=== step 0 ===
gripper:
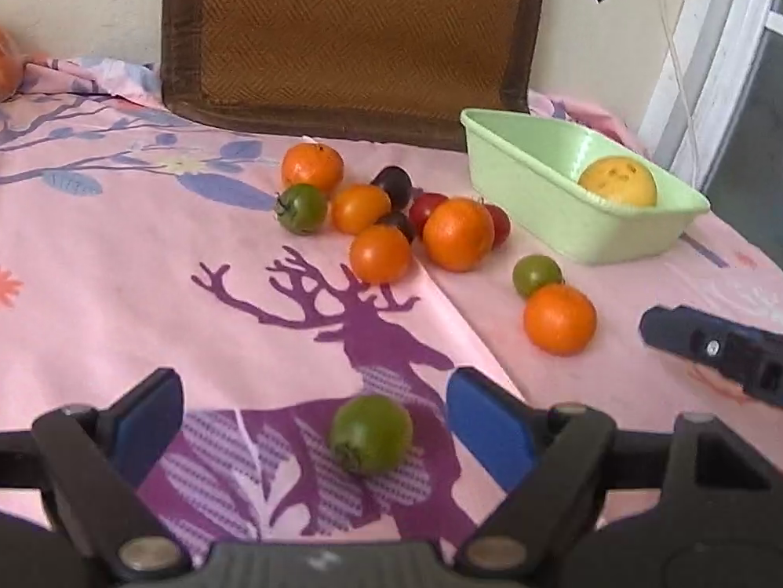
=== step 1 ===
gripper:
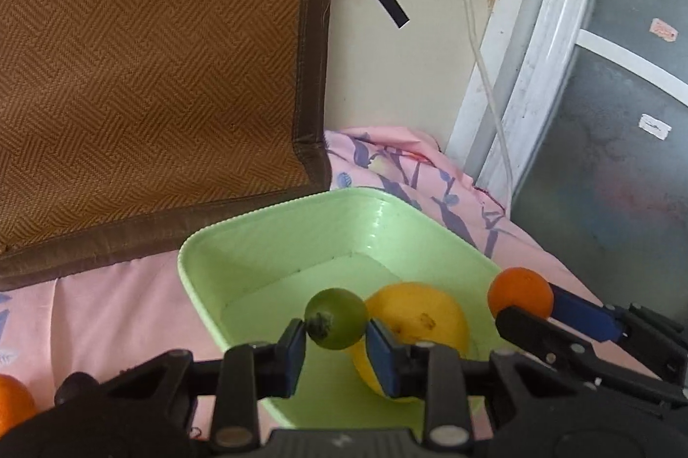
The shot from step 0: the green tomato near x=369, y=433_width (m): 0.030
